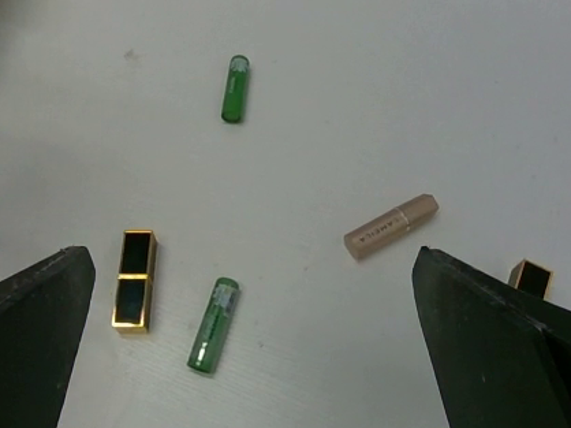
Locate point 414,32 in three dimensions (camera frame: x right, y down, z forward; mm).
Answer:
(129, -182, 536)

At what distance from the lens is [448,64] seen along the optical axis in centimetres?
51.9

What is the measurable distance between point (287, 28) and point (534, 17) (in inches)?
9.99

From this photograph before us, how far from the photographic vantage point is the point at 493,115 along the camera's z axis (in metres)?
0.496

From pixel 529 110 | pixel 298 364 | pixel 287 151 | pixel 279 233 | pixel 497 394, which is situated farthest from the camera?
pixel 529 110

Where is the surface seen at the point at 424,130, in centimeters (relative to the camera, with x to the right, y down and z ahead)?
(12.3, -7.5, 48.5)

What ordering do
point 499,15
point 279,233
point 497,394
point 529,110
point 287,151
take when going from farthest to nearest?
point 499,15, point 529,110, point 287,151, point 279,233, point 497,394

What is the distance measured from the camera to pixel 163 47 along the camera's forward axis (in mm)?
513

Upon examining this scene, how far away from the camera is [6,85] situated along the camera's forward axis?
0.486m

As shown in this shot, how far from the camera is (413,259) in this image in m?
0.431

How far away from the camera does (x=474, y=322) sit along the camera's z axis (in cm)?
11.1

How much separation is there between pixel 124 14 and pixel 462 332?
51.4 centimetres

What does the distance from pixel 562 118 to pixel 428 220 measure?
6.77 inches

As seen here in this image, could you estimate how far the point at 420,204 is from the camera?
1.424ft

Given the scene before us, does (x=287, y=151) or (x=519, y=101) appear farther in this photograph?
(x=519, y=101)

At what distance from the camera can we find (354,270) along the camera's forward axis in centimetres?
42.5

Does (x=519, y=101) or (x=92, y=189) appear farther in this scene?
(x=519, y=101)

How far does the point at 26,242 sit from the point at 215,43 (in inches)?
10.09

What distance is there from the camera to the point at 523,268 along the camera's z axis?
16.12 inches

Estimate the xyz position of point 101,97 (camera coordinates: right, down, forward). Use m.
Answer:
(-0.171, -0.108, 0.484)

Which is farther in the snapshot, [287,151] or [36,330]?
[287,151]

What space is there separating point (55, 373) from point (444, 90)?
0.459m

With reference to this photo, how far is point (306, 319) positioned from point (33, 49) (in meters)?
0.369
